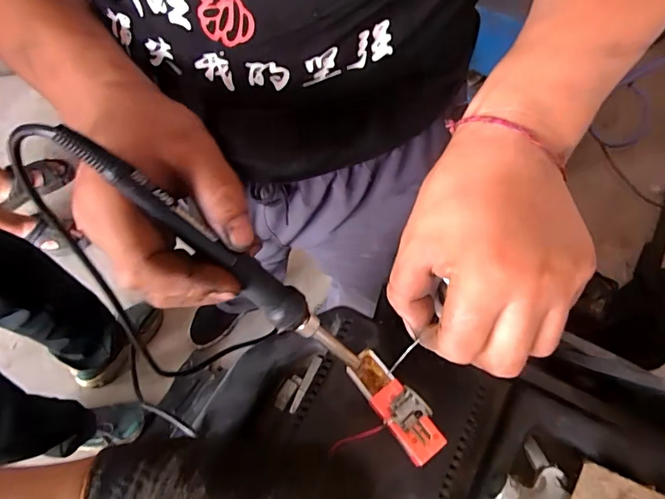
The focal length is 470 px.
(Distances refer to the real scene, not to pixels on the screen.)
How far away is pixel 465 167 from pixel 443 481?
192 mm

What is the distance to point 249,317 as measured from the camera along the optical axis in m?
1.30

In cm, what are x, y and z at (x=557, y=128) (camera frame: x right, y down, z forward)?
(11.5, -6.2, 24.0)

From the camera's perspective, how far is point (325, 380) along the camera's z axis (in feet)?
1.03

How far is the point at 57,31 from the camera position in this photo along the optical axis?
26.1 centimetres

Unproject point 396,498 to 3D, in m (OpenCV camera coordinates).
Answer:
(0.039, 0.152, 0.286)

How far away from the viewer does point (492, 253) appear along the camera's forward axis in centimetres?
21.5

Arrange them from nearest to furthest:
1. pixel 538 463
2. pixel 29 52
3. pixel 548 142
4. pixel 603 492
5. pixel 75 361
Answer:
pixel 548 142
pixel 29 52
pixel 603 492
pixel 538 463
pixel 75 361

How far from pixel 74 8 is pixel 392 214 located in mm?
313

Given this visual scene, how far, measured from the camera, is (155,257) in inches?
8.24

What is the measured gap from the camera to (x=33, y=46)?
0.868ft

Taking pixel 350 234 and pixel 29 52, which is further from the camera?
pixel 350 234

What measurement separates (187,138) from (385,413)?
0.641ft

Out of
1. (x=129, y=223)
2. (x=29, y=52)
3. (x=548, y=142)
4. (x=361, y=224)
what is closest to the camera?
(x=129, y=223)

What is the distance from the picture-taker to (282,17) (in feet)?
0.81

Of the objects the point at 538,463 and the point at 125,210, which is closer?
the point at 125,210

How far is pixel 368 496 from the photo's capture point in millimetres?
287

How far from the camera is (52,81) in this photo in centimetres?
27.2

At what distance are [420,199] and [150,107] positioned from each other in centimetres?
15.3

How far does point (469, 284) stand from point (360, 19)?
163 millimetres

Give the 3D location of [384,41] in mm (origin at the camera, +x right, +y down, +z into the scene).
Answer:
(32, -128, 288)

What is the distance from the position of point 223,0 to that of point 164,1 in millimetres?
36

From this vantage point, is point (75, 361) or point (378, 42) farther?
point (75, 361)
